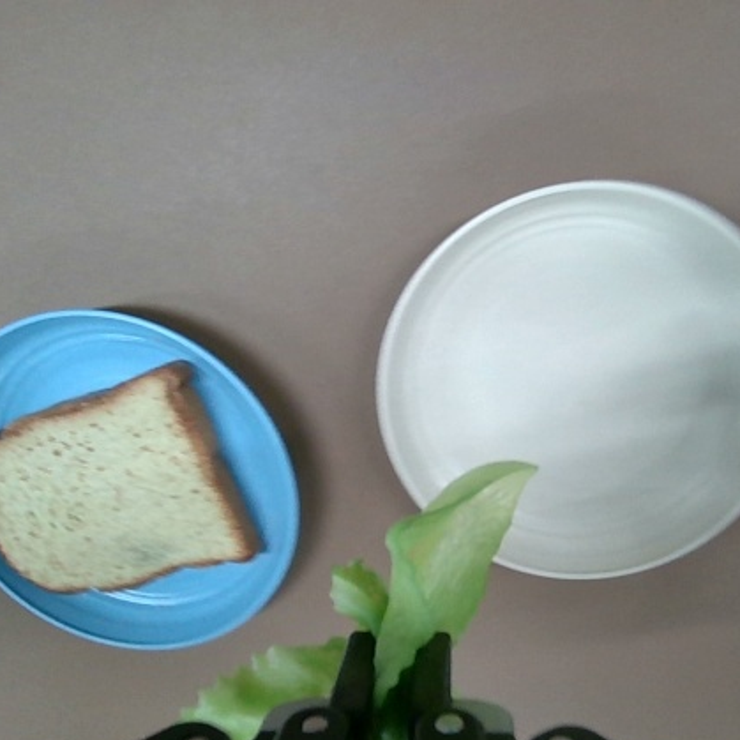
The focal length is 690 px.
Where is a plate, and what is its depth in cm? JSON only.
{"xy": [597, 334], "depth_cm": 33.8}
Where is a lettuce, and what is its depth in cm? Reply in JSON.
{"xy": [445, 546], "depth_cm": 15.5}
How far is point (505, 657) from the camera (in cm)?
41.2
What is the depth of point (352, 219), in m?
0.334
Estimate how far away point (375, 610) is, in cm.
15.4
